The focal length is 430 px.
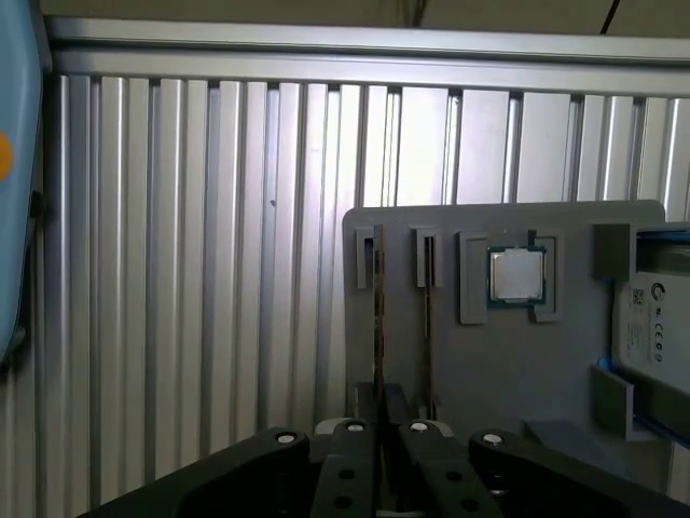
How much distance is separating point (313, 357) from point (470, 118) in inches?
7.33

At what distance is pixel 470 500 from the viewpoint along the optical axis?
3.11 inches

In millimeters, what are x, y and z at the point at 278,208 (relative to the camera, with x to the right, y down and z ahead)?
(-44, -36, 279)

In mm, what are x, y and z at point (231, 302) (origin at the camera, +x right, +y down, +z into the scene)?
(-76, 26, 285)

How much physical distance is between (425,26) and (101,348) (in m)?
0.30

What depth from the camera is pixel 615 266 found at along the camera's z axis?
0.25m

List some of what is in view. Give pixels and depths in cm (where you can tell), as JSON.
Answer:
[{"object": "flat grey plastic parts tray", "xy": [485, 368], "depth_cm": 27.6}, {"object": "square silver processor chip", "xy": [516, 273], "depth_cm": 26.0}, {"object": "ram", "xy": [380, 313]}]

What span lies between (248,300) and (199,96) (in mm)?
137

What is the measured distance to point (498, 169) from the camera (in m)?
0.27

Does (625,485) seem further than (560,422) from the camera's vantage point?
No

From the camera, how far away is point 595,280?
10.59 inches

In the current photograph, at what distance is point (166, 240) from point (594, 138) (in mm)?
286

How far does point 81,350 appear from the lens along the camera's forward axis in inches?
11.46

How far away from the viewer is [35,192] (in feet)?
0.86

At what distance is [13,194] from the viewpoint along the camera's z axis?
246 mm

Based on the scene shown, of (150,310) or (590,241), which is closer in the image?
(590,241)

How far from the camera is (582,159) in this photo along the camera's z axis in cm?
27.0
